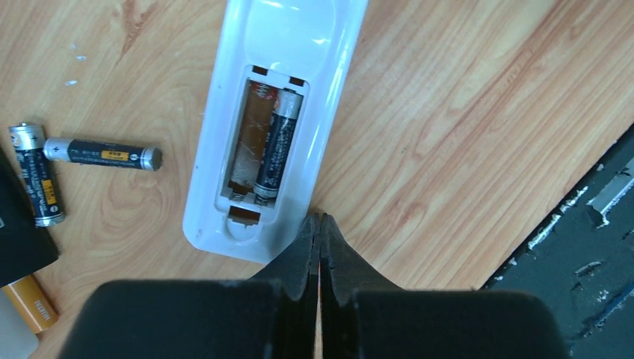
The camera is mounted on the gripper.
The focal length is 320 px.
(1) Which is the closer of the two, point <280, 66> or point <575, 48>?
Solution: point <280, 66>
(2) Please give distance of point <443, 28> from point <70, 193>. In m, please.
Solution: 0.177
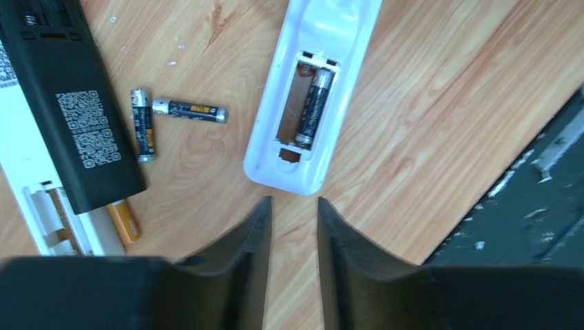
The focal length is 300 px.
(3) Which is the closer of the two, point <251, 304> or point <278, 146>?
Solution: point <251, 304>
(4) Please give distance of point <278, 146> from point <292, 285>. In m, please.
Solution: 0.101
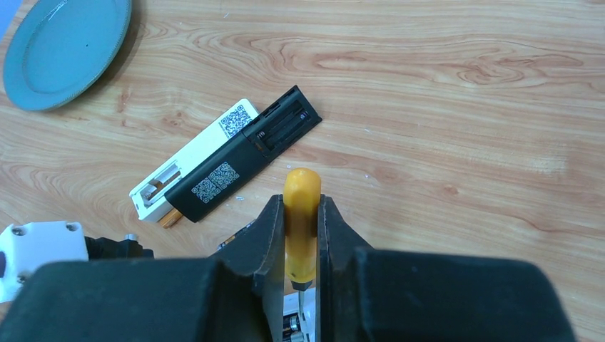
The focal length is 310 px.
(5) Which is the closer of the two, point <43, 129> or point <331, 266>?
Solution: point <331, 266>
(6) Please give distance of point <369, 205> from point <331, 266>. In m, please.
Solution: 0.180
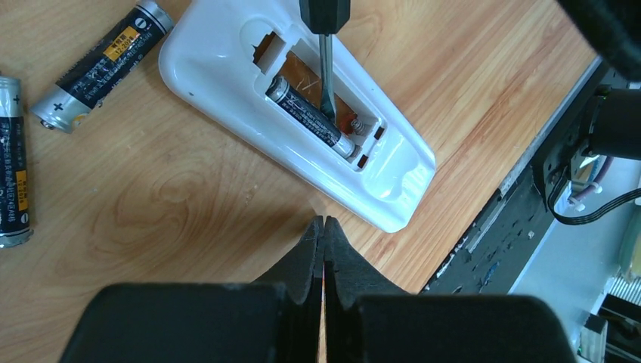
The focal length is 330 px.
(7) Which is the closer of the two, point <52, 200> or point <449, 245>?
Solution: point <52, 200>
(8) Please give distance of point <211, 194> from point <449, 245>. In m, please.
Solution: 0.177
